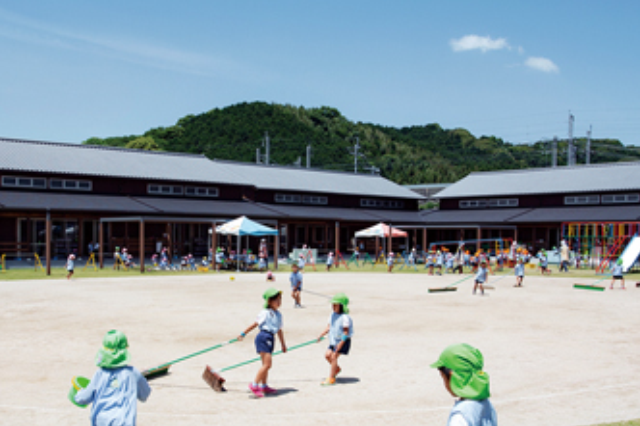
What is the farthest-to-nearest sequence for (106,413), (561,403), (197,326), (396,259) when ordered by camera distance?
(396,259)
(197,326)
(561,403)
(106,413)

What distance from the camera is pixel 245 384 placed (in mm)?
11285

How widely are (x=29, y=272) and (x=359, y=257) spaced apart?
2460 centimetres

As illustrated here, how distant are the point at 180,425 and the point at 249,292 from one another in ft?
62.2

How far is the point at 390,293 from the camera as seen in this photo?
27547 mm

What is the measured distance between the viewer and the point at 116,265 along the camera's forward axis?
40.6 metres

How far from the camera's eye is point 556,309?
895 inches

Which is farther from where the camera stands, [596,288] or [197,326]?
[596,288]

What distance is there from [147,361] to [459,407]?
922cm

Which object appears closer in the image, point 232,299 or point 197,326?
point 197,326

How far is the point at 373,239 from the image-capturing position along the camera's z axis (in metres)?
61.5

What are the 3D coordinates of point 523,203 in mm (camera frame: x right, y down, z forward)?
(16991, -700, 61780)

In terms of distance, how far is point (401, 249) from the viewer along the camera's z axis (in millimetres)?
64240

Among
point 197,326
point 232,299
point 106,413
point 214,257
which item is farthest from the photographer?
point 214,257

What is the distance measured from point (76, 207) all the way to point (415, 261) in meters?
22.3

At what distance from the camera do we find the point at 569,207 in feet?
191

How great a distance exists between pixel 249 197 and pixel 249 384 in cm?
4632

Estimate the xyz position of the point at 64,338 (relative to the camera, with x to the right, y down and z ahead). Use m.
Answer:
(-5.64, 2.76, 15.29)

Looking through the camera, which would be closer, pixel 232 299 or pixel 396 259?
pixel 232 299

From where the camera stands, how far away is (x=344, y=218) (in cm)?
5589

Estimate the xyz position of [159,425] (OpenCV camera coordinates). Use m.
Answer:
(-2.03, 2.67, 8.72)

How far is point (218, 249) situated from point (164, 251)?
3.31 m

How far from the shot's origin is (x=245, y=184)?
55.4 metres
